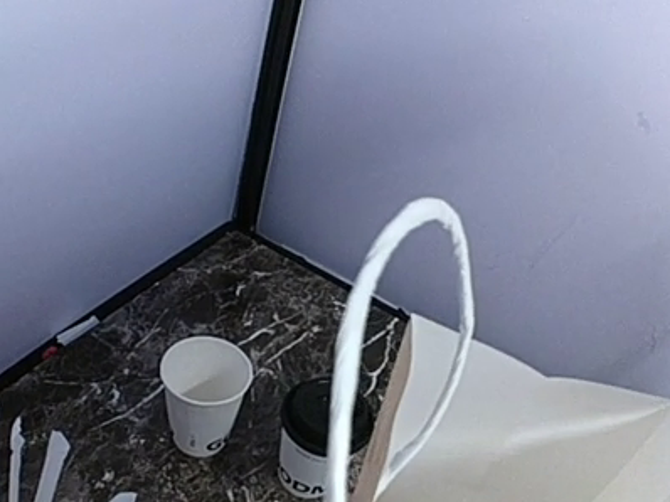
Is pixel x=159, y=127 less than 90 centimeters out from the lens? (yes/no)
Yes.
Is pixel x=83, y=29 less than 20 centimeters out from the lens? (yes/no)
No.
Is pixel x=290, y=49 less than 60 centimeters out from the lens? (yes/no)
No.
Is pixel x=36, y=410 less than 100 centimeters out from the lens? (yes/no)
Yes.
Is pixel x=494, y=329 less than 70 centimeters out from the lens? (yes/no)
No.
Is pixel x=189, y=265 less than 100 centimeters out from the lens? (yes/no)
Yes.
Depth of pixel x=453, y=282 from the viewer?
86.2 centimeters, roughly.
